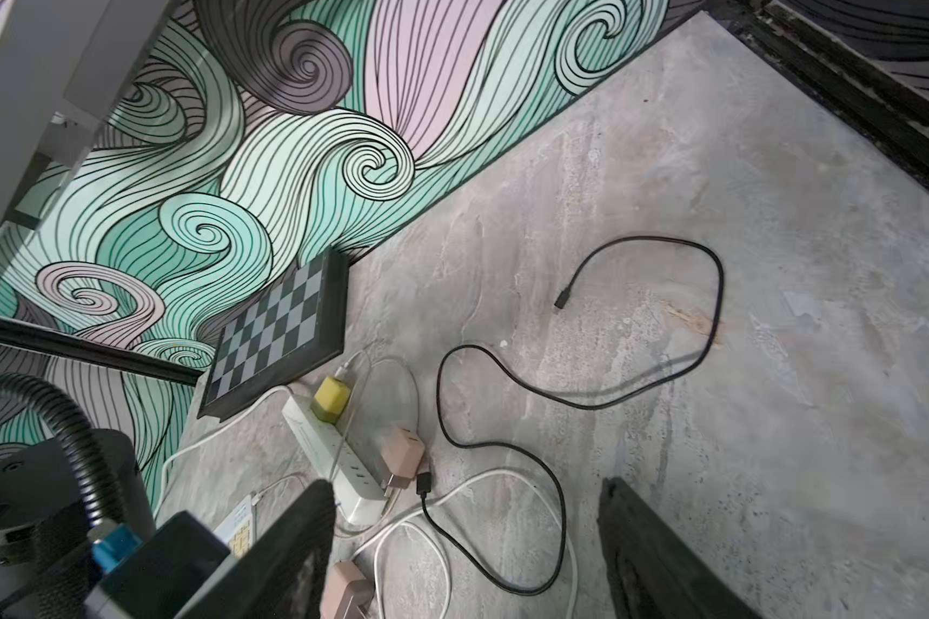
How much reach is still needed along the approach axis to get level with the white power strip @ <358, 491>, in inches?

roughly 7.1 inches

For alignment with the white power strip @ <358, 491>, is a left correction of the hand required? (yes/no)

yes

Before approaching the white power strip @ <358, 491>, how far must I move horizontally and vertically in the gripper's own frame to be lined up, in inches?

left: 4.1 inches, down: 9.6 inches

